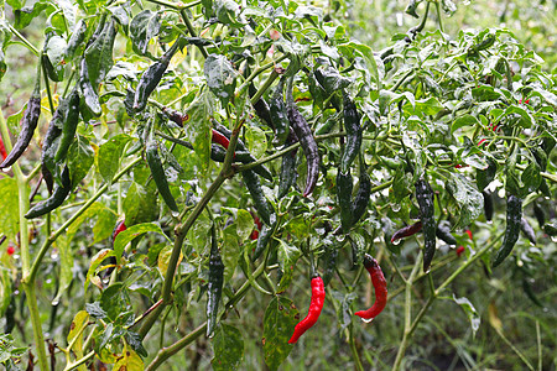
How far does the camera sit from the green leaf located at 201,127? 792mm
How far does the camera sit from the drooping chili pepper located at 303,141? 845mm
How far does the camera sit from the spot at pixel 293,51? 771mm
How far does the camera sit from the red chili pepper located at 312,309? 981mm
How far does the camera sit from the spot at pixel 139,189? 1005mm
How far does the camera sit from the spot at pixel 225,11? 771mm
